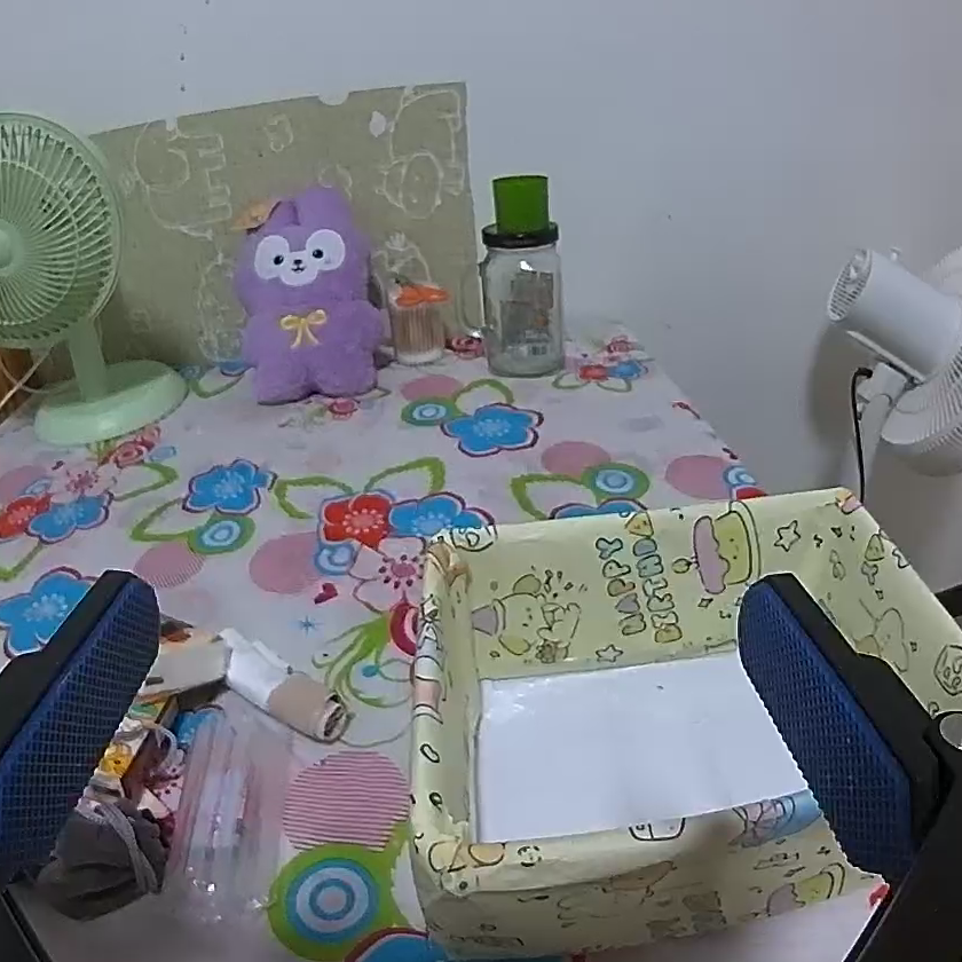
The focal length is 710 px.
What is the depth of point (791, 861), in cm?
16.0
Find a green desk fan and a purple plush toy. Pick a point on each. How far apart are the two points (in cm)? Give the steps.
Green desk fan: pixel (18, 259), depth ~ 51.1 cm
Purple plush toy: pixel (307, 296), depth ~ 66.0 cm
Difference in the image plane ~ 22.9 cm
Depth difference = 66.0 - 51.1 = 14.9 cm
Total distance = sqrt(difference in the image plane**2 + depth difference**2) = sqrt(22.9**2 + 14.9**2) = 27.3 cm
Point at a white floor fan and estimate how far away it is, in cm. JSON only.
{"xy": [952, 356], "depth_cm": 64.0}
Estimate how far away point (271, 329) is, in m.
0.660
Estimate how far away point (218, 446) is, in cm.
60.0
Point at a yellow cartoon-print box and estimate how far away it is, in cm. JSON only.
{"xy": [683, 614], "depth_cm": 30.1}
